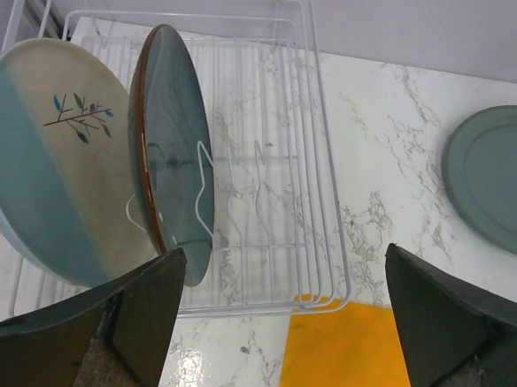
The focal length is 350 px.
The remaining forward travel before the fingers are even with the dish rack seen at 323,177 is 0.238 m.
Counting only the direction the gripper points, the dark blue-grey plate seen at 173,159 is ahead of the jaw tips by 0.122 m.
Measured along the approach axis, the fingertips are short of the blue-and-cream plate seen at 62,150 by 0.126 m.
